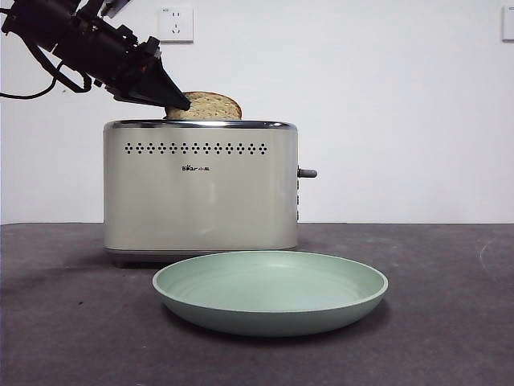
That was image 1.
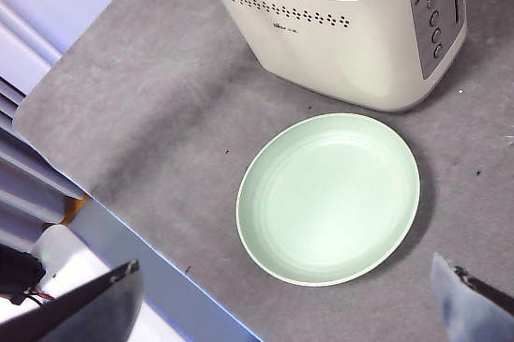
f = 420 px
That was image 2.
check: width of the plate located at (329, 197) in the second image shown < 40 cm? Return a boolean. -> true
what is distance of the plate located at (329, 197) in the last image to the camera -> 45.6 cm
